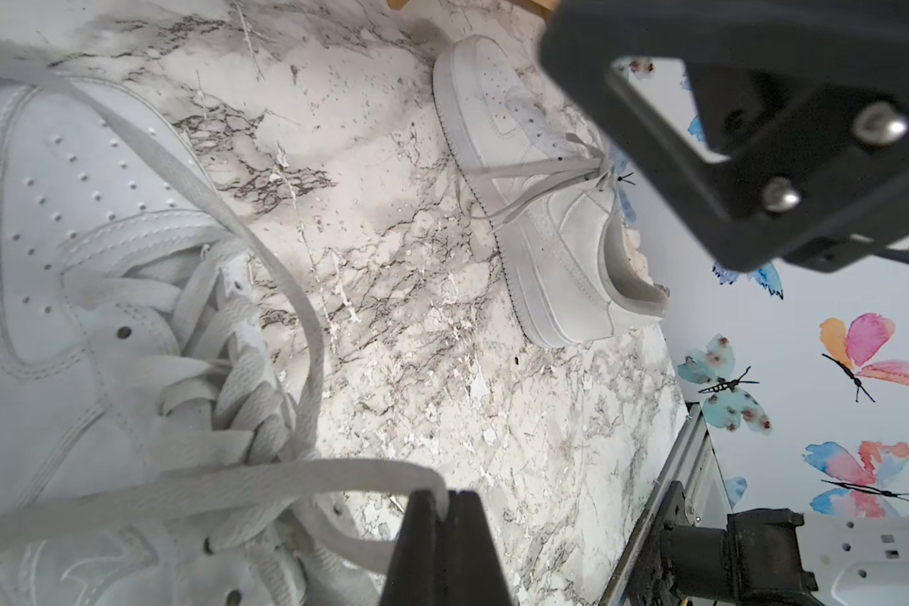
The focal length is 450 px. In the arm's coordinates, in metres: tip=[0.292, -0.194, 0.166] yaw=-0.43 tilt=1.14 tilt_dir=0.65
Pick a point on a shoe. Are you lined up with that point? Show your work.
Shoe: pixel (585, 294)
Going straight down, the gripper lands at: (181, 505)
Error right in the image ≈ 0.248 m
Error up in the image ≈ 0.140 m
Image right, in the arm's axes = (cos(yaw), sin(yaw)) = (cos(-0.43), sin(-0.43)) = (0.909, -0.417)
Image up, in the arm's axes = (-sin(yaw), cos(yaw)) = (0.417, 0.909)
Move = error right × image right + error up × image up = 0.248 × (0.909, -0.417) + 0.140 × (0.417, 0.909) = (0.284, 0.024) m
Goal = tip + move = (0.292, -0.194) + (0.284, 0.024) = (0.576, -0.170) m
Distance to move = √(0.284² + 0.024²) = 0.285 m
Lined up (within 0.02 m)? 0.285 ≥ 0.02, so no
